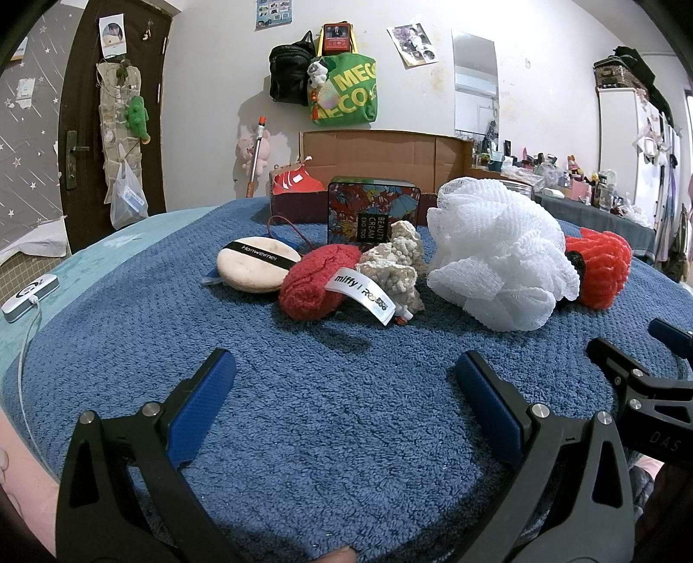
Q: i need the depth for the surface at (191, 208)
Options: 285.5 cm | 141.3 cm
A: 141.3 cm
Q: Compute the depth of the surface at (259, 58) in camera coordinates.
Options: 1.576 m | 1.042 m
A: 1.042 m
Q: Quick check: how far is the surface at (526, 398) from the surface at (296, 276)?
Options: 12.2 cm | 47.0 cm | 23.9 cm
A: 12.2 cm
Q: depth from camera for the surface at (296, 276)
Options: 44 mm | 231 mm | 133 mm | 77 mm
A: 133 mm
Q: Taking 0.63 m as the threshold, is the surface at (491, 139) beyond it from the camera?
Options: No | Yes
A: Yes
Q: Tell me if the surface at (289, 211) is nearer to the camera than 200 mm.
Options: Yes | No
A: No
